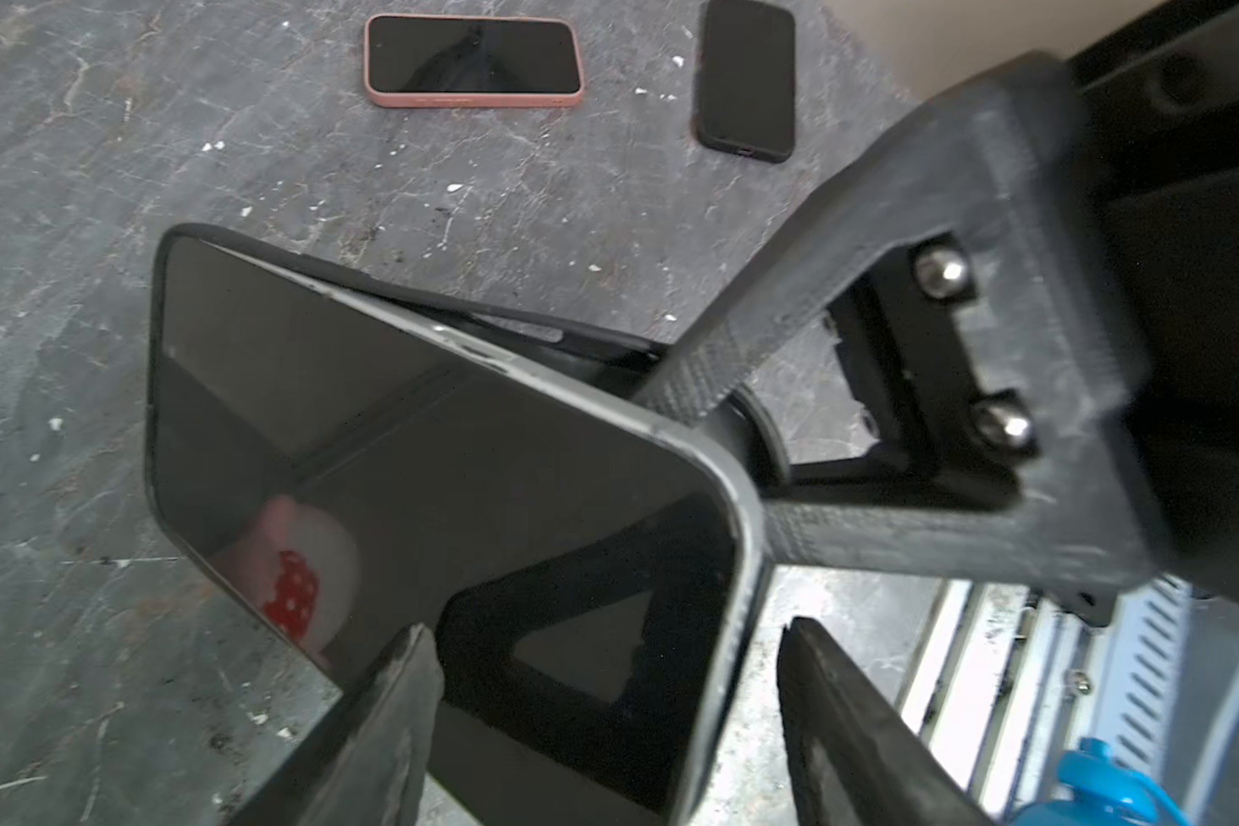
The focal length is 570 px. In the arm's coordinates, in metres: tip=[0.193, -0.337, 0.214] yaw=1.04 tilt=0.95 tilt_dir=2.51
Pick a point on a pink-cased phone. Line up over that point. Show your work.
Pink-cased phone: pixel (453, 100)
Spot straight below the gripper: (607, 663)
Gap right in the image ≈ -0.081 m
Gap up in the image ≈ 0.320 m
Image right, in the arm's axes = (cos(yaw), sin(yaw)) = (cos(1.04), sin(1.04)) = (0.506, 0.862)
Image up, in the arm's axes = (-sin(yaw), cos(yaw)) = (-0.862, 0.506)
Move = gap right × image right + gap up × image up = -0.081 × (0.506, 0.862) + 0.320 × (-0.862, 0.506) = (-0.317, 0.092) m
New position = tip + move = (0.193, -0.337) + (-0.317, 0.092) = (-0.124, -0.245) m
Length of the move = √((-0.317)² + 0.092²) = 0.330 m
Lined up to begin with (within 0.02 m)? 0.330 ≥ 0.02, so no
